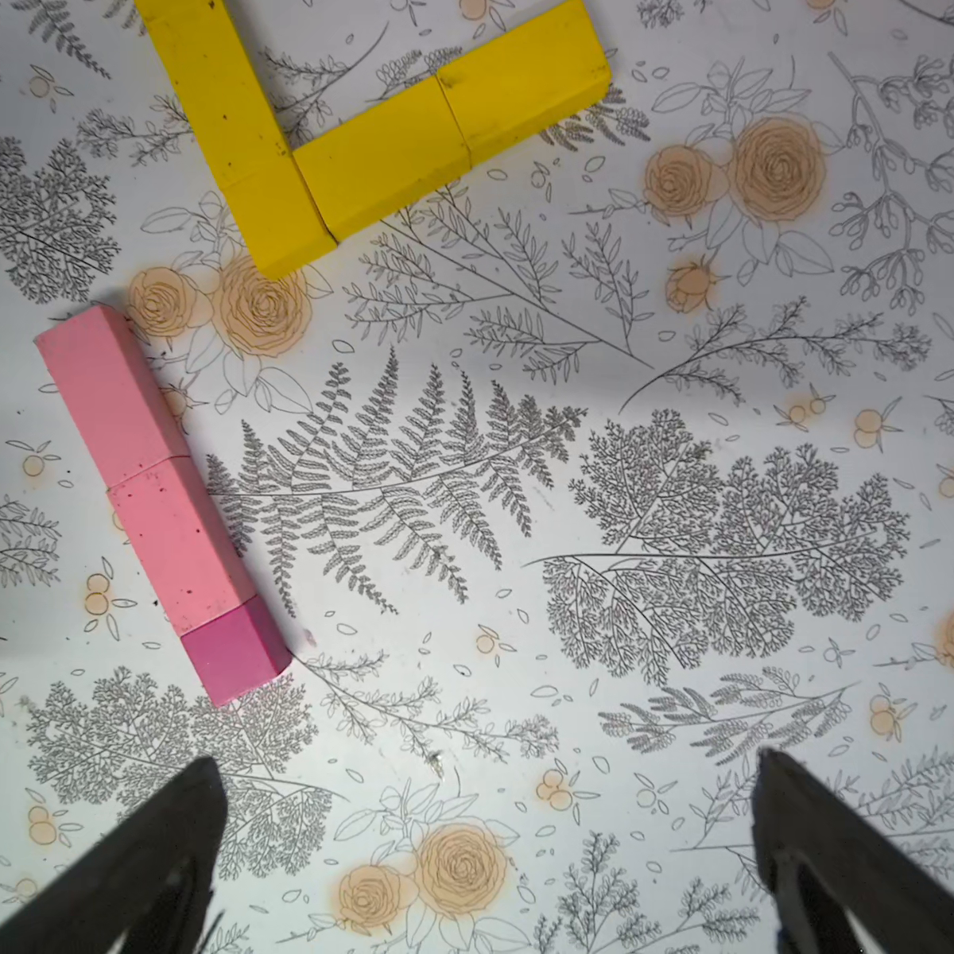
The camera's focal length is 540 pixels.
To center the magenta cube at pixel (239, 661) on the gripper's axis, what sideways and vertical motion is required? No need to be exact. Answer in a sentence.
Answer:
Aligning the claw with the magenta cube at pixel (239, 661) in the gripper frame takes 10 cm left and 7 cm down.
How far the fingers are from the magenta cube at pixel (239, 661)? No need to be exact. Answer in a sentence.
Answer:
Distance from the claw tips to the magenta cube at pixel (239, 661) is estimated at 15 cm.
